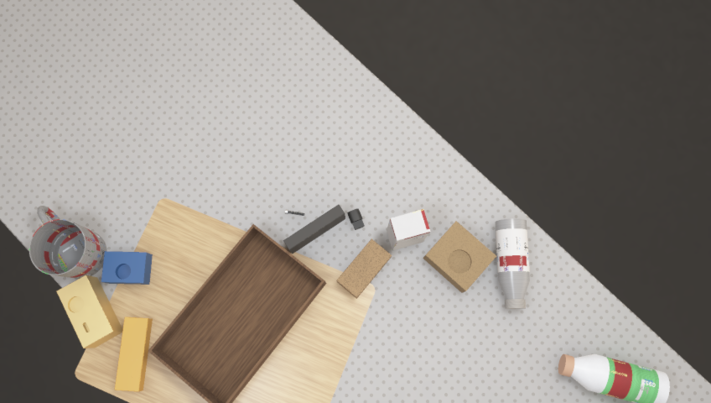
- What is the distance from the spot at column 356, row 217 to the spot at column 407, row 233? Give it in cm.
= 12.5
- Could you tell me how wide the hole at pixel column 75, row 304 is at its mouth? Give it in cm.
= 2.4
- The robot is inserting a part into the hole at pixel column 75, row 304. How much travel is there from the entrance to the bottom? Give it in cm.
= 0.6
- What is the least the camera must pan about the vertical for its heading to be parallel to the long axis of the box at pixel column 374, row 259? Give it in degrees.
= 40
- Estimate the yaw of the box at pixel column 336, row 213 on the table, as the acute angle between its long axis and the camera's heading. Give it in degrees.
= 56
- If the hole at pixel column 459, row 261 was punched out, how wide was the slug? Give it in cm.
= 3.5
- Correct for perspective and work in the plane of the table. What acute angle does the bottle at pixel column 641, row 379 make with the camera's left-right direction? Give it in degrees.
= 15
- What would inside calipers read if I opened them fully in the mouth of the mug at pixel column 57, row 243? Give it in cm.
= 7.8
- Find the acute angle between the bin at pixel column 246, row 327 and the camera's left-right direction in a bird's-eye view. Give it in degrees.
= 52
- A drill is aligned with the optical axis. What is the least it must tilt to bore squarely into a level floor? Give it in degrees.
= 12
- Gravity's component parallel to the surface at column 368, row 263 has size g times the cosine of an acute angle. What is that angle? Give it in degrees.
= 90
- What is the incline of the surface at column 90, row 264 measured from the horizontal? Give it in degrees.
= 88
